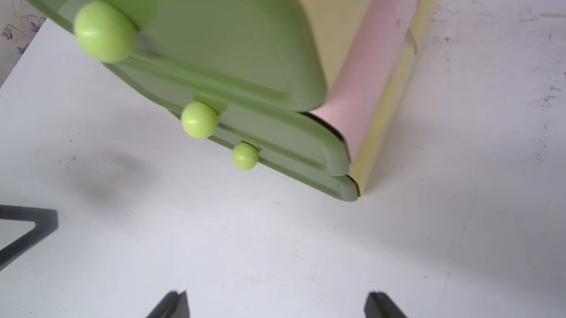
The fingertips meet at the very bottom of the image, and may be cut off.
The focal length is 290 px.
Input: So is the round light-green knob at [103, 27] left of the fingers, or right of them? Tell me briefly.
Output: Going by the photo, left.
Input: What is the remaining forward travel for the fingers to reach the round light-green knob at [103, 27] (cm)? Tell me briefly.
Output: Something like 6.3 centimetres.
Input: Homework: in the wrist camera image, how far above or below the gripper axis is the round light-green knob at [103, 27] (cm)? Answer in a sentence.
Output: Nudge it 7.5 centimetres up.
